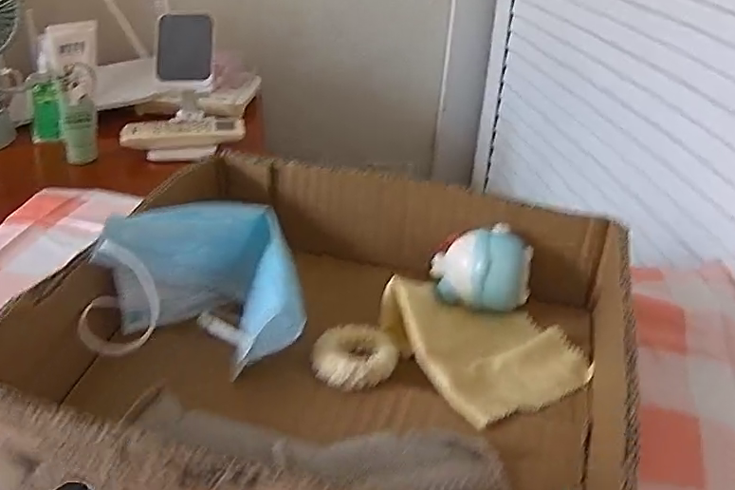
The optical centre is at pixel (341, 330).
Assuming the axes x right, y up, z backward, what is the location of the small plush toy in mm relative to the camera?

(82, 35, -374)

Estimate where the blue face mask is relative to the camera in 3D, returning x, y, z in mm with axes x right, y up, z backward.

(-61, 34, -363)

